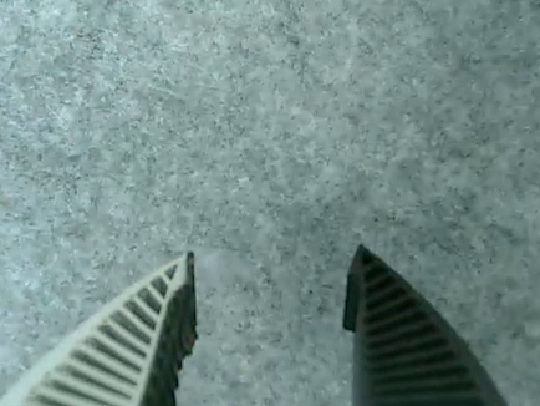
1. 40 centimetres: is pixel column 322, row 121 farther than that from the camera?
no
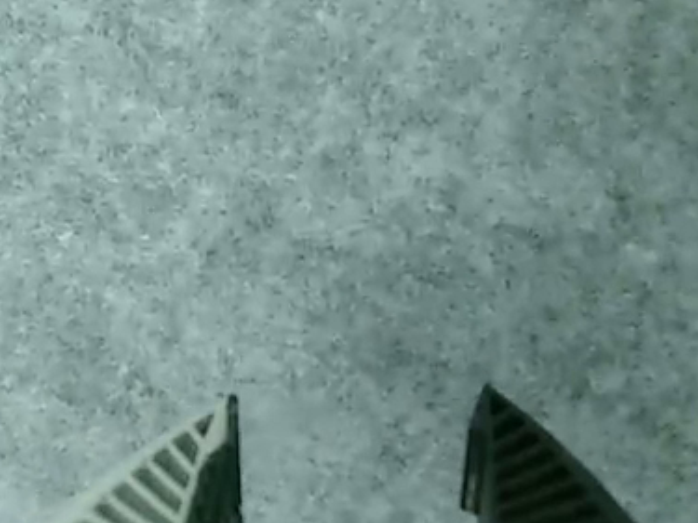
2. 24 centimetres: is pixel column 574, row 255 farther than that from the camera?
no
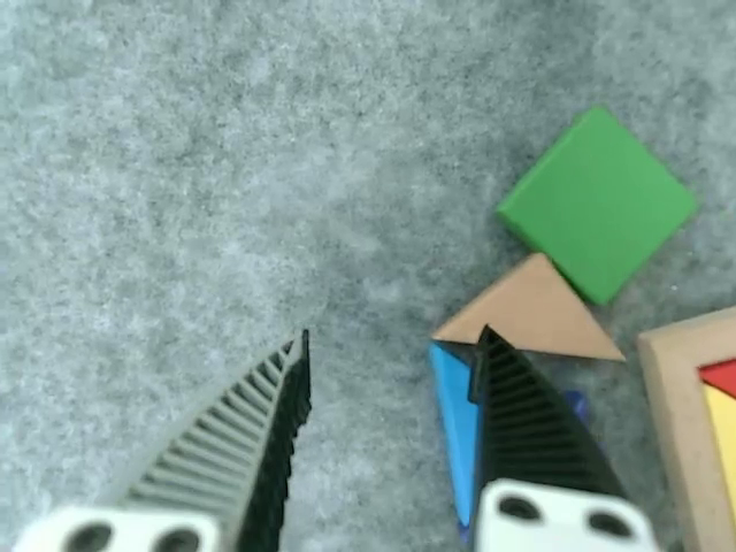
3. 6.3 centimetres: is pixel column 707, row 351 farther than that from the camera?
yes
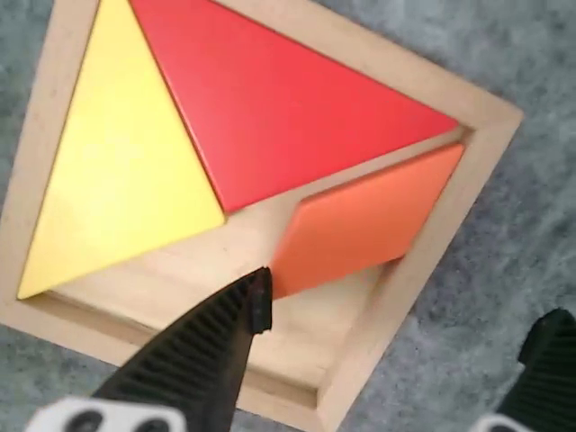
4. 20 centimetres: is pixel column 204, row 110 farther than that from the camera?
no
